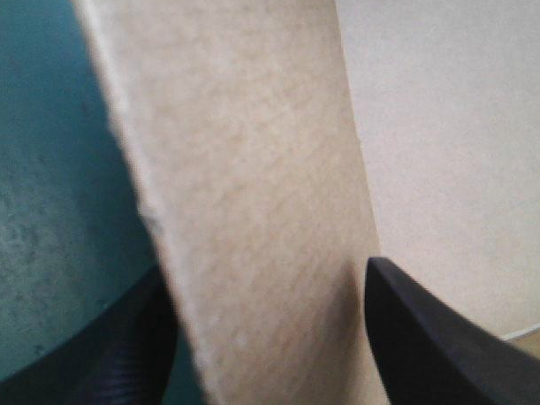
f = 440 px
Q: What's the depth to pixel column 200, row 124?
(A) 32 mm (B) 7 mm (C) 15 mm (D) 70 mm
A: D
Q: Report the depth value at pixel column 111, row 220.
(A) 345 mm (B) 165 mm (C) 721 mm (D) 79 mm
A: B
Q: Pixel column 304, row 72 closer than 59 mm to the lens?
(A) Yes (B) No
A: B
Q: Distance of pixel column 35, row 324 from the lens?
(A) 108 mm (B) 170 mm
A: B
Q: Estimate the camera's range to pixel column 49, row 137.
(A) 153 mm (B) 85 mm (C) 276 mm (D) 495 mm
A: A
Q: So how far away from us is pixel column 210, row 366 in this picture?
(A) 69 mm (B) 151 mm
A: A
